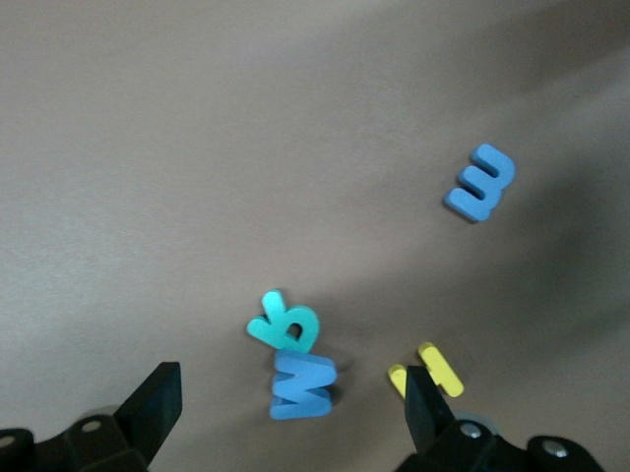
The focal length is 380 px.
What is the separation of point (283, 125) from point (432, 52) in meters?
0.089

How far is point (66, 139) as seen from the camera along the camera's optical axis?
19.5 centimetres

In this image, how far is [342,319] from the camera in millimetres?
205

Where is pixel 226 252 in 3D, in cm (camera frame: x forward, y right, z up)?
(20.1, -4.8, -0.6)

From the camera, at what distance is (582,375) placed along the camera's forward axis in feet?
0.698

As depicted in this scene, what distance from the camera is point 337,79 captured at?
0.201 metres

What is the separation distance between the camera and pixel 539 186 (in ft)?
0.684

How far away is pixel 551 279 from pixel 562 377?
0.055 m

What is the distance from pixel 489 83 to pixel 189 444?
0.834ft

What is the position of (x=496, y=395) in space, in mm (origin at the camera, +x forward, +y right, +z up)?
(210, 99, -87)

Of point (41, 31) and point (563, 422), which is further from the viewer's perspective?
point (563, 422)

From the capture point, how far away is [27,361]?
0.197 m

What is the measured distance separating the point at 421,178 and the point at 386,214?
0.028m

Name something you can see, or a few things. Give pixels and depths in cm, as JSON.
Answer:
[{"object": "teal letter", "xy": [283, 324], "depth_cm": 19.5}]

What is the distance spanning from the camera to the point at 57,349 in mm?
198

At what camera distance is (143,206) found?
0.198 m
